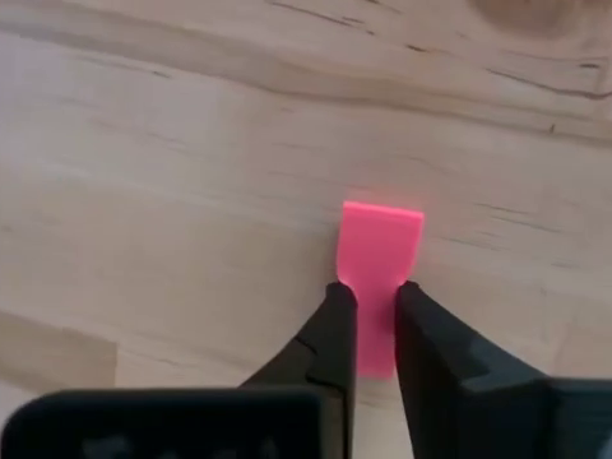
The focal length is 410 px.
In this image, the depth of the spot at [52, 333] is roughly 13 centimeters.
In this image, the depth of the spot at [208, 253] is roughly 11 centimeters.
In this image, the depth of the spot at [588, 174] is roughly 9 centimeters.
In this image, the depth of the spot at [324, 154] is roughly 10 centimeters.
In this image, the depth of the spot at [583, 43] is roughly 8 centimeters.
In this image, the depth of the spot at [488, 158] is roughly 9 centimeters.
